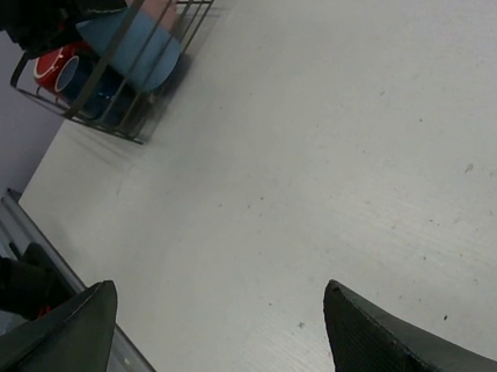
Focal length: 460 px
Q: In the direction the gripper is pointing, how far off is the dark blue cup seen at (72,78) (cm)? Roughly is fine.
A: 38 cm
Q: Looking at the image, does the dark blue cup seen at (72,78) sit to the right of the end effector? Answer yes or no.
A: no
